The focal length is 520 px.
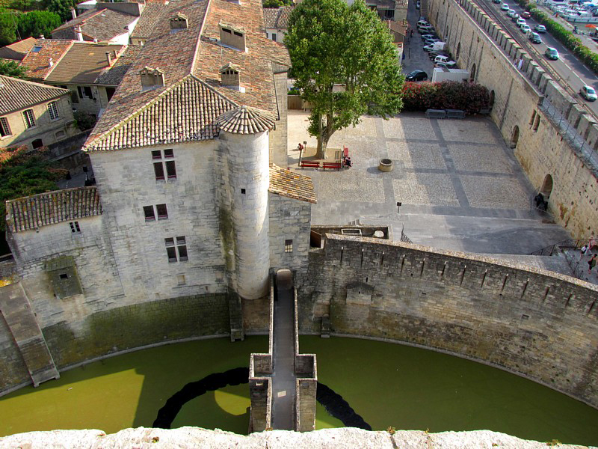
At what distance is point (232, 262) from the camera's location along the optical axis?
2366 centimetres

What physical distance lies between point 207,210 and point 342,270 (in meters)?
6.70

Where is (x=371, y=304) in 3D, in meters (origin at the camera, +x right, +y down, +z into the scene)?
(3.41, 3.80, 24.45)

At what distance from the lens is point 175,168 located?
21.0 meters

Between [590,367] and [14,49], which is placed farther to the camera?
[14,49]

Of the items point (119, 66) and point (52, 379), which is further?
point (119, 66)

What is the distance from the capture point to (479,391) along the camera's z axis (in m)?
23.2

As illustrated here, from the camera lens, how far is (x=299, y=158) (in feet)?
125

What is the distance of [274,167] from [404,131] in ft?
70.8

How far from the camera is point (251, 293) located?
78.8 ft

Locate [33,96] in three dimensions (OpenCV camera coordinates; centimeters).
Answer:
(-1777, -852, 3456)

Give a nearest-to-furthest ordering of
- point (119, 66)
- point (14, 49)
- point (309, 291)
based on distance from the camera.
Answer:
point (309, 291) → point (119, 66) → point (14, 49)

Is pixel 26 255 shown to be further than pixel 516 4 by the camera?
No

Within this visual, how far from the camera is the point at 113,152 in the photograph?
1962 cm

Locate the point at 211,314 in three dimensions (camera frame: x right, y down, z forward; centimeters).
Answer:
(-426, 441, 2530)

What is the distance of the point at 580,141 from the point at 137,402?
27.9 meters

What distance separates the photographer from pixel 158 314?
24.6m

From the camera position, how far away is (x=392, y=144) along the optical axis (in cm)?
4003

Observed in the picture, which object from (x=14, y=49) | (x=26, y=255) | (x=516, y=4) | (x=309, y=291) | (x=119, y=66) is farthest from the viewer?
(x=516, y=4)

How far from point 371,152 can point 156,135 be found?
21.9 m

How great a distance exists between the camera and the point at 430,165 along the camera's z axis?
122 ft

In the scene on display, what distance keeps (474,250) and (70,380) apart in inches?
841

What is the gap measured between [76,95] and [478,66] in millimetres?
35300
